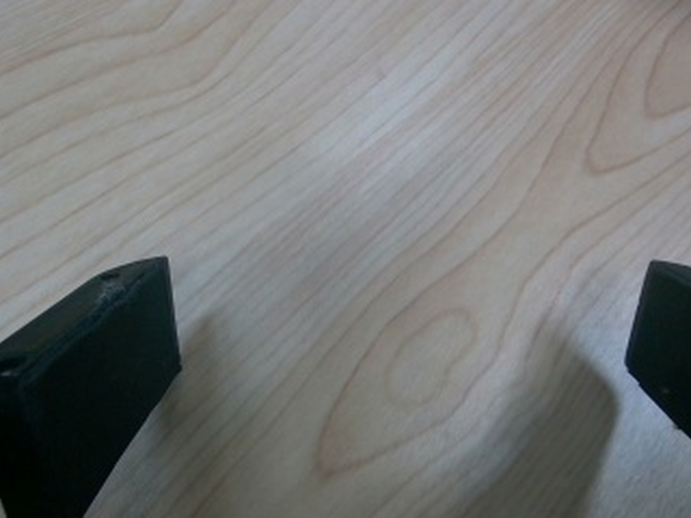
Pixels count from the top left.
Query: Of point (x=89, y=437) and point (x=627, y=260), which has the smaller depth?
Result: point (x=89, y=437)
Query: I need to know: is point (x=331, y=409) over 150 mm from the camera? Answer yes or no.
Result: no
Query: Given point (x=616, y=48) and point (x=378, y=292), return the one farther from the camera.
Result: point (x=616, y=48)
